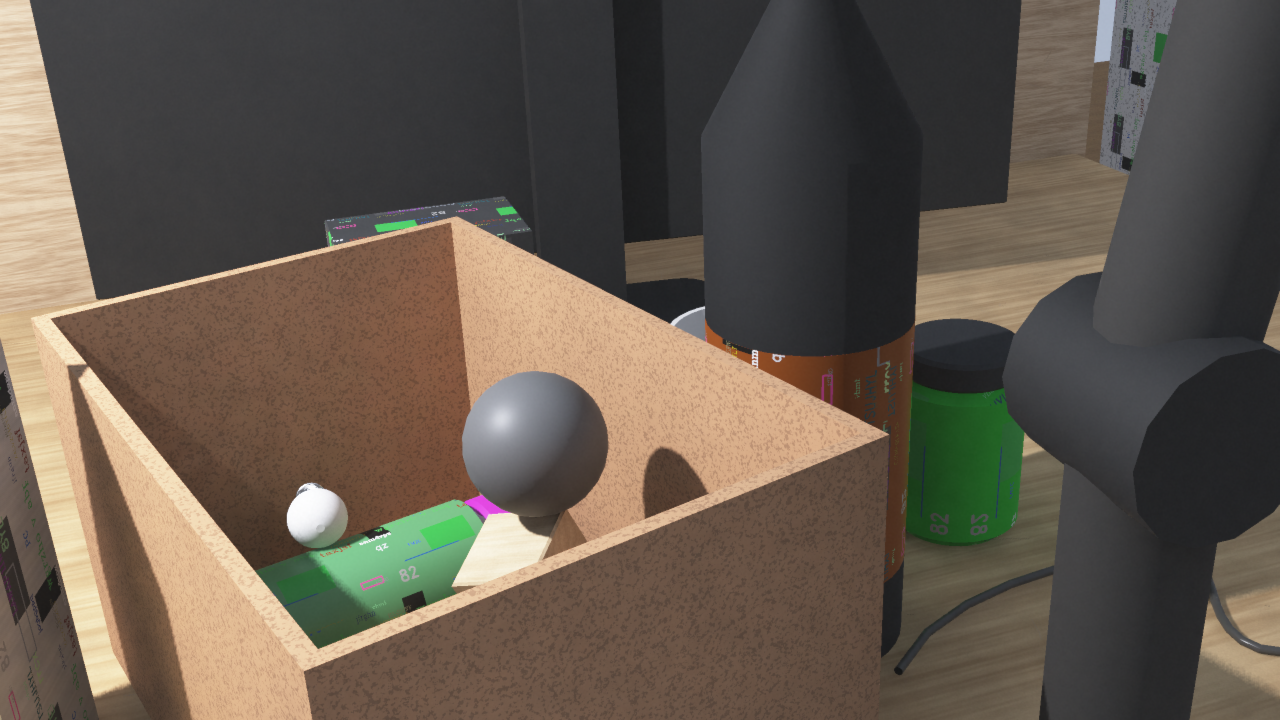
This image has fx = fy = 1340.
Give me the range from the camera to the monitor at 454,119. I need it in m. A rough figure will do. 0.85
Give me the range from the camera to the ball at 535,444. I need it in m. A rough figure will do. 0.48
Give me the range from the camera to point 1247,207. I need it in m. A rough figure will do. 0.35
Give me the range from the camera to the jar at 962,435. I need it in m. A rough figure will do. 0.65
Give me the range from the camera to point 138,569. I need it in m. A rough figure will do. 0.50
